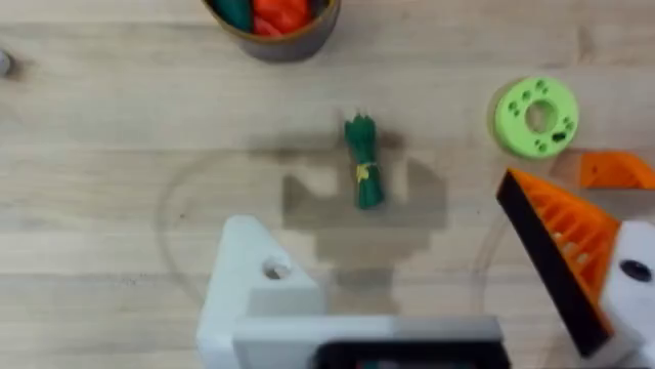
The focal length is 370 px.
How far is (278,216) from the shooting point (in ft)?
1.424

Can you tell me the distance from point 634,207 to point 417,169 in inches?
10.54

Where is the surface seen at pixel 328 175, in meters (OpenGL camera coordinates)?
(0.004, 0.015, -0.442)

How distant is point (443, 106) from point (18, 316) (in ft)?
1.768

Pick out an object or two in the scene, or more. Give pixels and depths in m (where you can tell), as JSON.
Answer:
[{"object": "vegetable", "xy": [363, 165], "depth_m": 0.419}, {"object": "bucket", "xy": [277, 22], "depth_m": 0.380}, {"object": "bare white empty holder", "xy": [257, 282]}]

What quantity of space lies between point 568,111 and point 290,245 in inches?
13.94

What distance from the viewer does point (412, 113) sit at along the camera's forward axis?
0.455 metres

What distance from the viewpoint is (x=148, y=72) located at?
0.448m

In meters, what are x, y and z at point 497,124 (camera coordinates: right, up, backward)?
(0.204, 0.075, -0.438)

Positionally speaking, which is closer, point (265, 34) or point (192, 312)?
point (265, 34)

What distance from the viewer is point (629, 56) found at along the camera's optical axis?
0.474 m

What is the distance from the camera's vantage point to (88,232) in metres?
0.422

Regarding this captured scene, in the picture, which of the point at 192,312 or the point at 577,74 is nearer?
the point at 192,312

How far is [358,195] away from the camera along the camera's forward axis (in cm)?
42.7

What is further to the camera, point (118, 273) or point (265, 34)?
point (118, 273)

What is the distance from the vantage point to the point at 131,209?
16.85 inches

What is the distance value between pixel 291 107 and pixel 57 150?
27.6cm

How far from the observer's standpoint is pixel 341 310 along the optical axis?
42.3 centimetres
